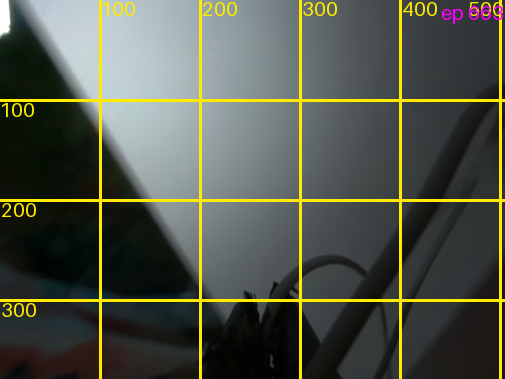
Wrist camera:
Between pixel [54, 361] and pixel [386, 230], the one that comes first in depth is pixel [386, 230].
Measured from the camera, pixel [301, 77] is 263 millimeters away.
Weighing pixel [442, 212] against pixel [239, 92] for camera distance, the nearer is pixel [239, 92].
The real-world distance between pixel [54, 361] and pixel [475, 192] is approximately 1291 millimeters.
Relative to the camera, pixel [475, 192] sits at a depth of 332 millimeters.
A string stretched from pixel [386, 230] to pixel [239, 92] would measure 212 millimeters.
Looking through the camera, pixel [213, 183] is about 380 millimeters away.
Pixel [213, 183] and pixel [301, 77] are 152 millimeters apart.
